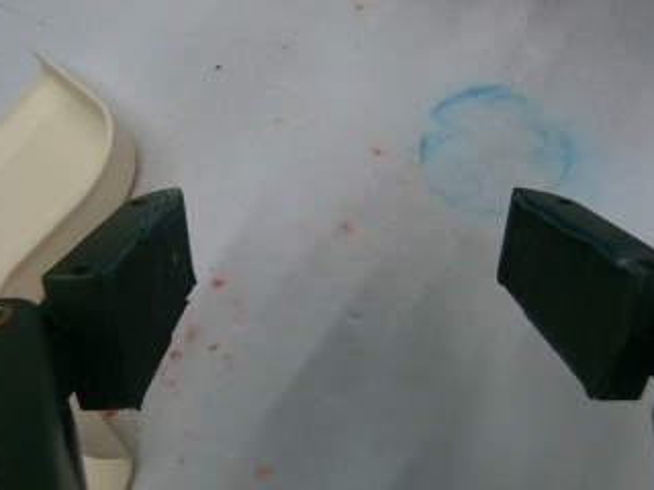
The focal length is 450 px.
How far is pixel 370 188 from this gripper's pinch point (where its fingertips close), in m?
0.042

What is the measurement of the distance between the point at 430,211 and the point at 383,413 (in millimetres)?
61

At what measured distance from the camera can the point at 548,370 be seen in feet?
0.372

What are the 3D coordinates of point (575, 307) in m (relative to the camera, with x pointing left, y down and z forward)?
(-0.044, 0.011, 0.078)

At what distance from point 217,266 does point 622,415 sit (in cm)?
12.0

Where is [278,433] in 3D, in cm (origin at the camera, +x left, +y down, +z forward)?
(1.3, 5.2, 12.2)

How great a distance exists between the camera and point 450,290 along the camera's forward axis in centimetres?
12.7

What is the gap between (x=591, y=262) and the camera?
74mm

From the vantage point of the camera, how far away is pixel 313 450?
119 millimetres

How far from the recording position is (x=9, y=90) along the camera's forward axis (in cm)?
21.6

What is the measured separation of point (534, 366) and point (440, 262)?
0.122ft

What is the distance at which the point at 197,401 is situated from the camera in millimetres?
131

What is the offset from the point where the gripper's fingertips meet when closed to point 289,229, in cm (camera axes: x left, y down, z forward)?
(1.6, -0.1, 3.9)

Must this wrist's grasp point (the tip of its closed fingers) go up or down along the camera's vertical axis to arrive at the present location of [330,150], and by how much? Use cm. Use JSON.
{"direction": "up", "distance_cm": 2.9}

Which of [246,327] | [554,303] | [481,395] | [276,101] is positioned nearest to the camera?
[554,303]

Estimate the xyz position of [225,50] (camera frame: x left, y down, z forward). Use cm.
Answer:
(4.3, -8.4, 19.0)

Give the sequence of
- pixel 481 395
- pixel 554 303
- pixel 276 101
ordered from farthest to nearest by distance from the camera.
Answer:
pixel 276 101 > pixel 481 395 > pixel 554 303

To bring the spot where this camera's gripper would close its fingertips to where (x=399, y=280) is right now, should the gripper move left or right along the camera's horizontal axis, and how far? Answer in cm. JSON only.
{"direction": "right", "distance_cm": 1.8}

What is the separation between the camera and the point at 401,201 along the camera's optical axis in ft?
0.465

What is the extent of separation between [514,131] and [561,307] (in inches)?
3.11

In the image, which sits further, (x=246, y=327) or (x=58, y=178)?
(x=58, y=178)

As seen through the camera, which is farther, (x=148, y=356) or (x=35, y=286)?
(x=35, y=286)

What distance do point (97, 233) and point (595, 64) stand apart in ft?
0.513

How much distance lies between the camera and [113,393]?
0.080 metres

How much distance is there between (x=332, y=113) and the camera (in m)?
0.162

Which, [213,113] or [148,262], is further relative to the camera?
[213,113]

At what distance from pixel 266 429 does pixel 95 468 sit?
0.162ft
